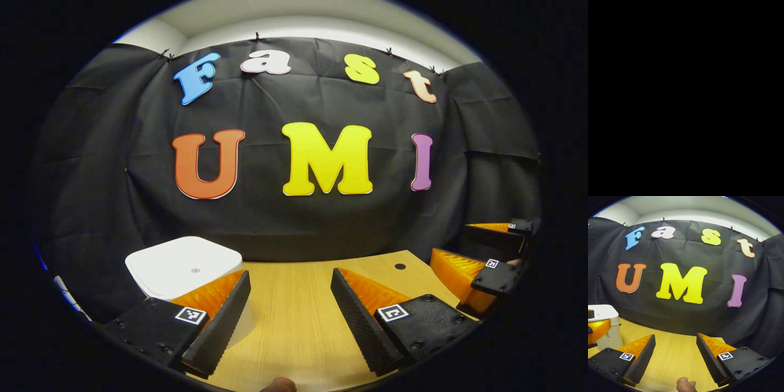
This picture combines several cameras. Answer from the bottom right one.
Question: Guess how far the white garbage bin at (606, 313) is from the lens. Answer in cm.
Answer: ~26.1 centimeters

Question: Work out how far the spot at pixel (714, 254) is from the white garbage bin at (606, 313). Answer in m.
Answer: ~0.866 meters

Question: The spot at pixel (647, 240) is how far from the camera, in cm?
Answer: ~64.6 centimeters

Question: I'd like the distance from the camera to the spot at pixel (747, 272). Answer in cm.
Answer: ~62.9 centimeters

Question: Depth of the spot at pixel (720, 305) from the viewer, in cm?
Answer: ~63.4 centimeters

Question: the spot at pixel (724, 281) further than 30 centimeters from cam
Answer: yes

